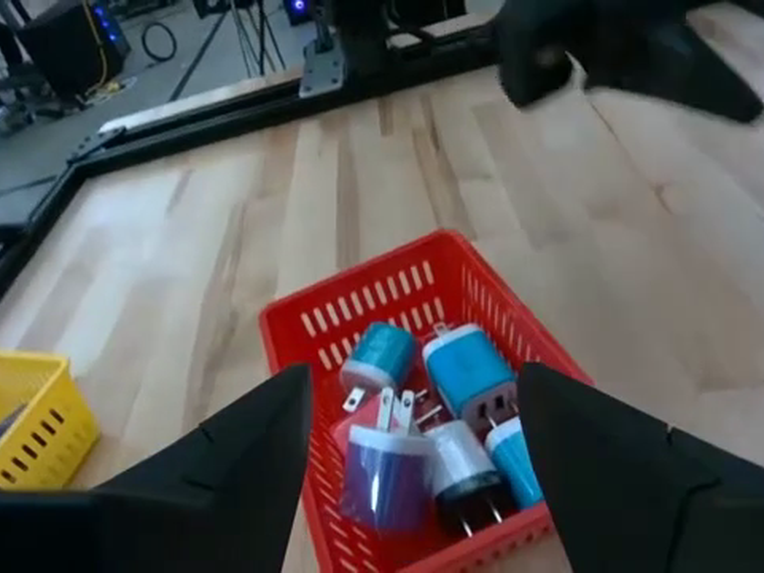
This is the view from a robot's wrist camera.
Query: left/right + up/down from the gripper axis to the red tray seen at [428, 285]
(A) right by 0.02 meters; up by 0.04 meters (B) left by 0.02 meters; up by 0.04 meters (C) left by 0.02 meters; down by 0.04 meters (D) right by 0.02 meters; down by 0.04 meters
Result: D
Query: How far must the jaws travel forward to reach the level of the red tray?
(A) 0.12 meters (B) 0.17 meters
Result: B
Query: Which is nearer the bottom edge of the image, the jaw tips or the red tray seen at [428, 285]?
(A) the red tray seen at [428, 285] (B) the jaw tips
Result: B
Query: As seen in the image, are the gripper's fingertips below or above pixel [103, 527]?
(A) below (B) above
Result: B
